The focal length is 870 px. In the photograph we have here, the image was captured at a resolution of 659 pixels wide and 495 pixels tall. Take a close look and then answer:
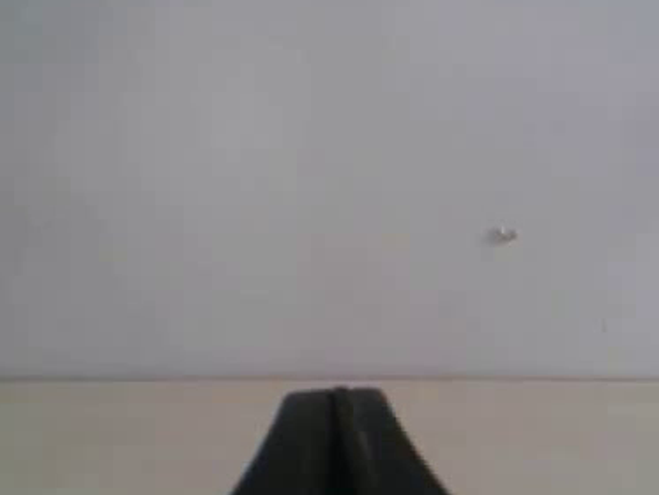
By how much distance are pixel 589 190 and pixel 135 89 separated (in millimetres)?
363

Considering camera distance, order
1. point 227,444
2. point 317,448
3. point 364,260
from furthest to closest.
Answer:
1. point 364,260
2. point 227,444
3. point 317,448

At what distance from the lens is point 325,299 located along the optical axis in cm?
71.8

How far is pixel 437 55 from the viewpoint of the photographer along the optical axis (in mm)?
654

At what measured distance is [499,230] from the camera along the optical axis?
0.701 metres

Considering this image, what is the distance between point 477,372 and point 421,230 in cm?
13.6

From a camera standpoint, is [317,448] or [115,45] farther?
[115,45]

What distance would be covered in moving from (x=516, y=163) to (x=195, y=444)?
32.5 cm

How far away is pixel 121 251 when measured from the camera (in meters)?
0.701

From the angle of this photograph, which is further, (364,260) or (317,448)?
(364,260)

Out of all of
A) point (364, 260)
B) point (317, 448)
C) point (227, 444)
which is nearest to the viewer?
point (317, 448)

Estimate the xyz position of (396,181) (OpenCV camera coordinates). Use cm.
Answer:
(5.3, -5.3, 68.7)

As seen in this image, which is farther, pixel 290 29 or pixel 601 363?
pixel 601 363

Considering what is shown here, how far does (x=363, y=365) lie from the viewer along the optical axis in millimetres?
738

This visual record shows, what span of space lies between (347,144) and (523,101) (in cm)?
13.9

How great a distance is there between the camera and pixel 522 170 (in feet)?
2.249

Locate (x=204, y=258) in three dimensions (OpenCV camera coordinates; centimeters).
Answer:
(-10.2, 0.9, 70.4)

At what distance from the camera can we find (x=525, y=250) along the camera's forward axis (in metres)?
0.706

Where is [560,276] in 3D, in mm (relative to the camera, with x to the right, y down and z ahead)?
(189, 24, 714)

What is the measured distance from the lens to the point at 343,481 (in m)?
0.095

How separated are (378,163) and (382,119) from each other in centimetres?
3.5

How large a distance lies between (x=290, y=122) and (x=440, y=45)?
0.128m

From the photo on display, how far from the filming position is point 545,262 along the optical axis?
0.710m
